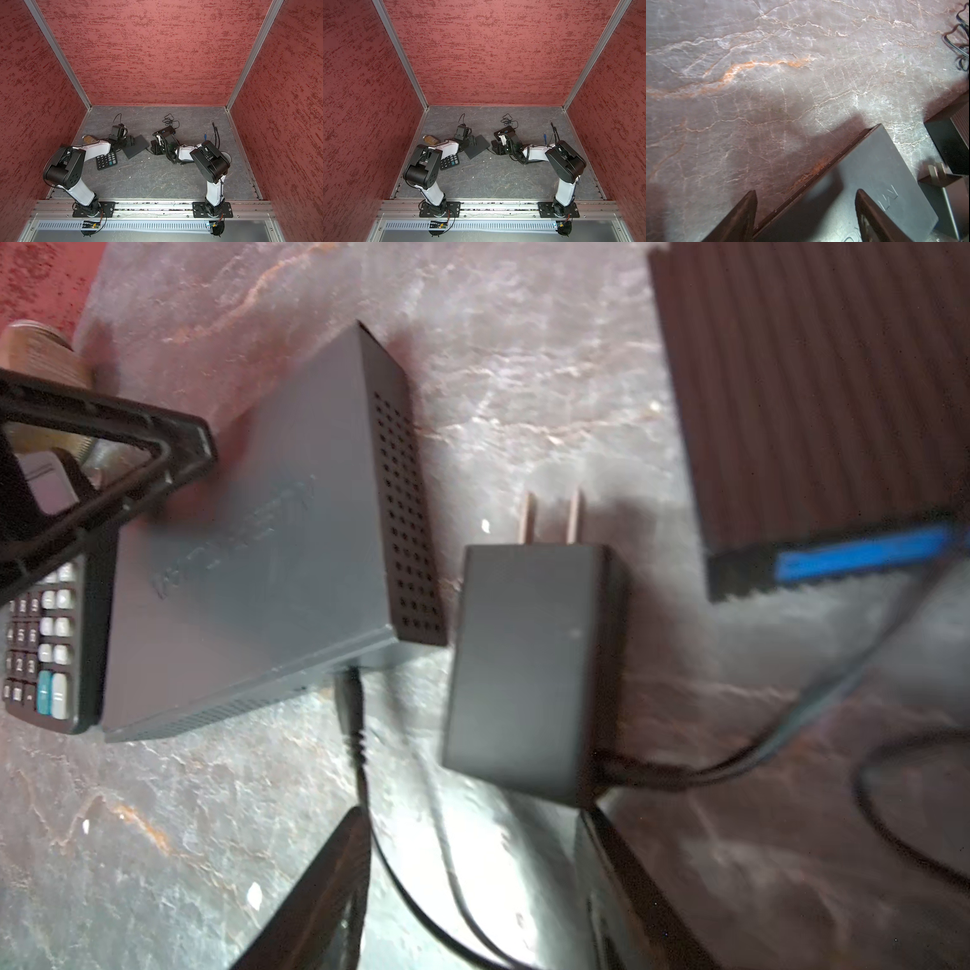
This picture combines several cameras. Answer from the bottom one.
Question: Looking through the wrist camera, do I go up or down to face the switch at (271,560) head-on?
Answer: up

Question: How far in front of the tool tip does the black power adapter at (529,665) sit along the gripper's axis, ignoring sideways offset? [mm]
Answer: approximately 9 millimetres

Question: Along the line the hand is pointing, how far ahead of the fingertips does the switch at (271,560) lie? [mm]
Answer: approximately 70 millimetres

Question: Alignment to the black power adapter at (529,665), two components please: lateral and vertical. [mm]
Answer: right: 14 millimetres, up: 35 millimetres

